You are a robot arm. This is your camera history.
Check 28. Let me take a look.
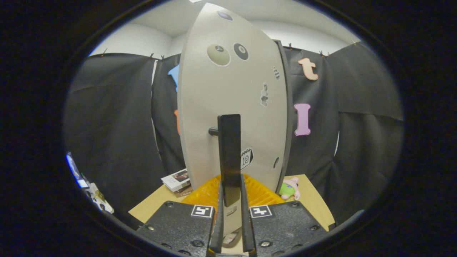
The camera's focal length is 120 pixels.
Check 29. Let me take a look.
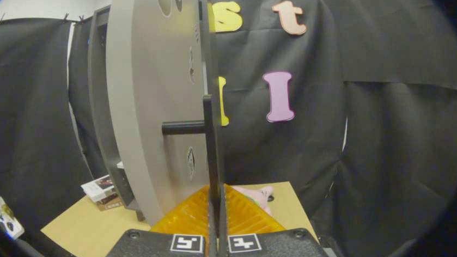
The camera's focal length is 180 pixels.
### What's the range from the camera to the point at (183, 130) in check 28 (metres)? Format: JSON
{"result_m": 0.109}

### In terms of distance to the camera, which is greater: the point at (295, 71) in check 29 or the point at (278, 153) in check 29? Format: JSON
{"result": "point at (278, 153) in check 29"}

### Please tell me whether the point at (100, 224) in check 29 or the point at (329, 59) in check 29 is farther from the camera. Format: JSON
{"result": "point at (329, 59) in check 29"}

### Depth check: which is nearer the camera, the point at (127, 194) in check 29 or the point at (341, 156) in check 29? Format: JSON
{"result": "point at (127, 194) in check 29"}

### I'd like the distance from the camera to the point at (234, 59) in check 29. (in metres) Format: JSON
{"result_m": 0.897}

